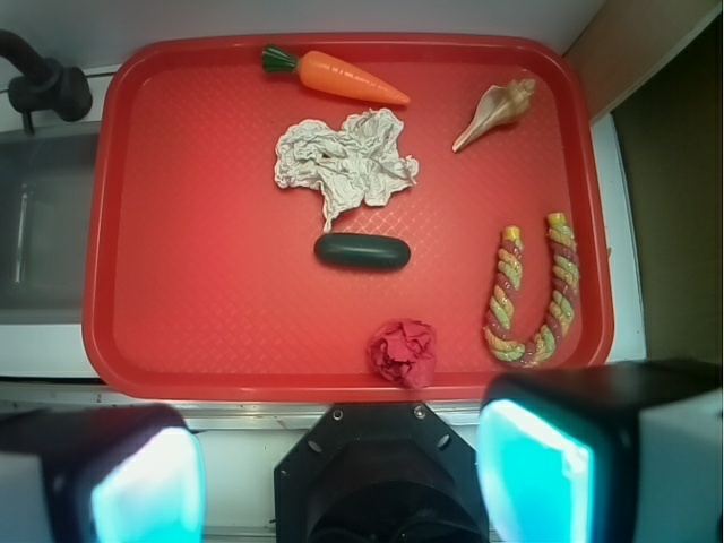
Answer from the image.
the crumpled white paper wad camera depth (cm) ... 27
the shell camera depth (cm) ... 29
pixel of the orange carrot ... 339,76
